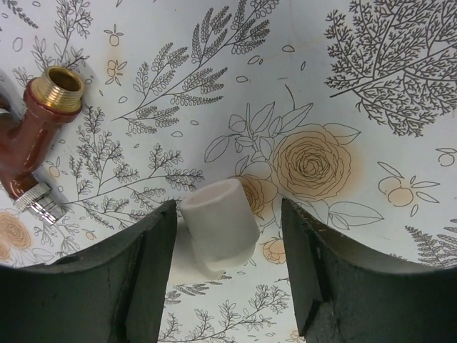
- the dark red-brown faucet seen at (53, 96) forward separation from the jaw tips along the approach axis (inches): 1.6
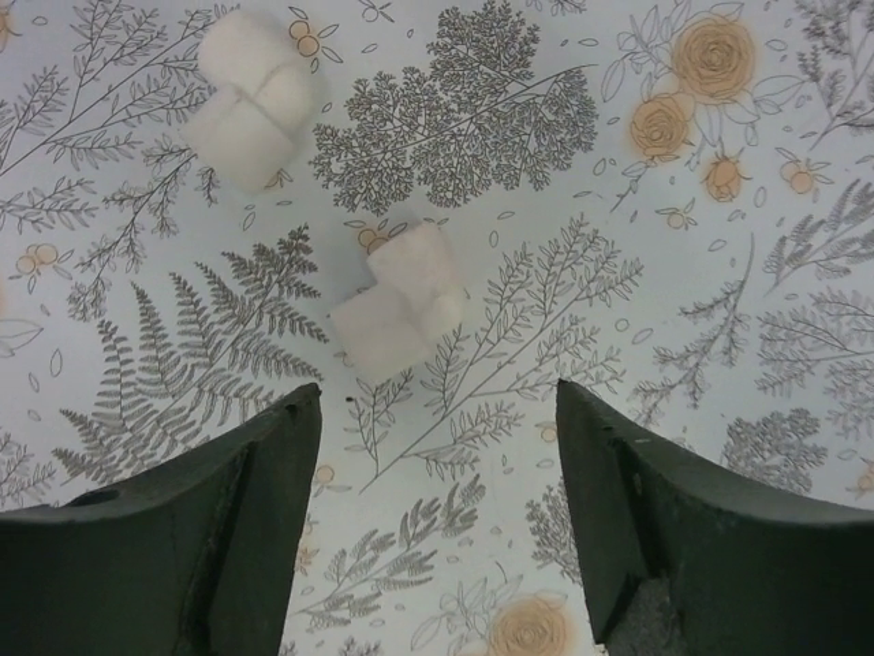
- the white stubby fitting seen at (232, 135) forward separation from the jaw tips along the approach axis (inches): 4.3
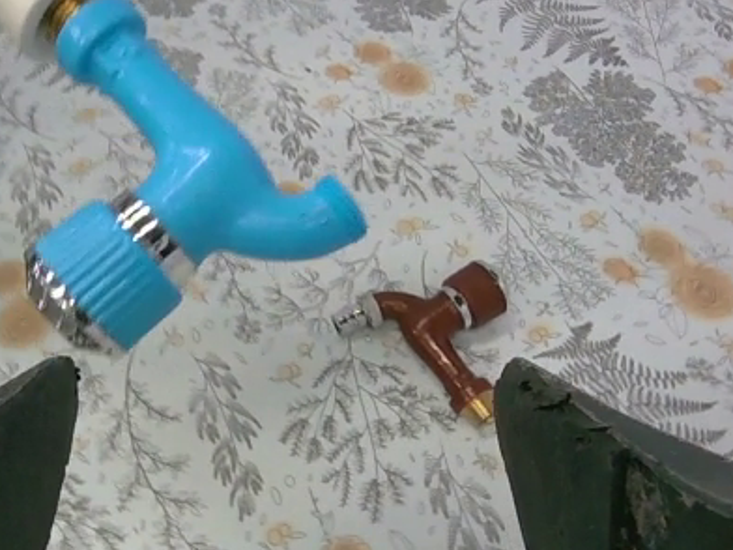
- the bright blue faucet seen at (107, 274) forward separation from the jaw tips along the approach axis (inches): 1.5
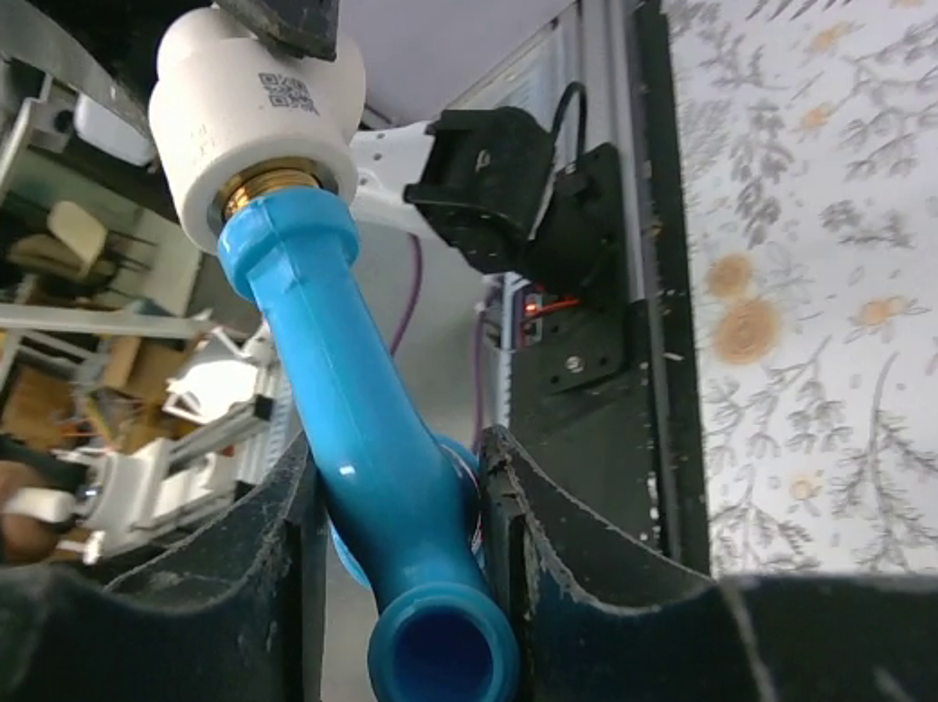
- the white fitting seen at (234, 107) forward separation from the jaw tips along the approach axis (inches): 1.5
